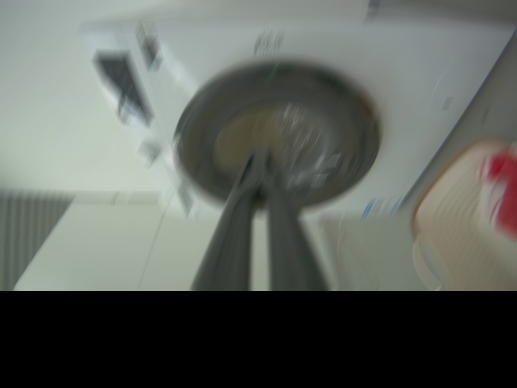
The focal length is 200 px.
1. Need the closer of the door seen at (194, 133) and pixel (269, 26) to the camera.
Pixel (269, 26)
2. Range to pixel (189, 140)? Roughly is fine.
17 inches
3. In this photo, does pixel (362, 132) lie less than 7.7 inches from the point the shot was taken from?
No
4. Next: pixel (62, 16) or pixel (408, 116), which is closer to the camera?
Pixel (408, 116)
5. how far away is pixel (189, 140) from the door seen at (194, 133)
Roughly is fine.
1 inch
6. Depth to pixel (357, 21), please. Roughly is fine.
13 inches
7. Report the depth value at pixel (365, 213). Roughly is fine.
27 inches
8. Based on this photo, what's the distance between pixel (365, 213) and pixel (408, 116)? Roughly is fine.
15 inches
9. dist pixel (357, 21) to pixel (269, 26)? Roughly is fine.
6 inches
